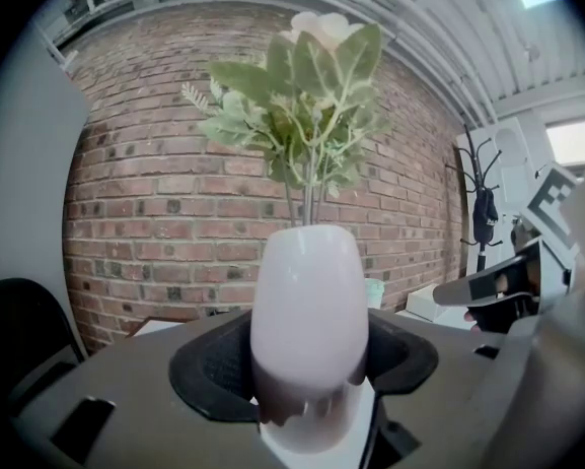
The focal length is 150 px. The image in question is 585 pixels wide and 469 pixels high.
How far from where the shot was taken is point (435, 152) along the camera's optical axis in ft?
2.24

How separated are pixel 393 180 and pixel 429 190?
0.33 m

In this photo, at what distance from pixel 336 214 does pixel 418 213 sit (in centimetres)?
48.5

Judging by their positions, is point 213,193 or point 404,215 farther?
point 404,215

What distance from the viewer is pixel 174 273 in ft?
1.16

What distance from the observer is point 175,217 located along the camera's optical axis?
35.3 cm

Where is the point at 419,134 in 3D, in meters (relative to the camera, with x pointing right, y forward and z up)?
(0.728, 0.634, 0.592)

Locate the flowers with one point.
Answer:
(302, 85)

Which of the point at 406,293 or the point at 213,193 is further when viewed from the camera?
the point at 406,293

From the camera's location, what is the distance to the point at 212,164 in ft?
1.23

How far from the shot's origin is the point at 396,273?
0.56 m

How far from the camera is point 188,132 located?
0.35 m

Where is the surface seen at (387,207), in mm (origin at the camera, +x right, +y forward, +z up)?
(378, 542, 109)

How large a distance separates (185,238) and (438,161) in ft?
4.42

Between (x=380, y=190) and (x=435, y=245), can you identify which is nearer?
(x=380, y=190)

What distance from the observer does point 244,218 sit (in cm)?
40.3

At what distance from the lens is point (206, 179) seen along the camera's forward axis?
0.37 meters

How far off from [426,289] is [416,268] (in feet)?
0.38
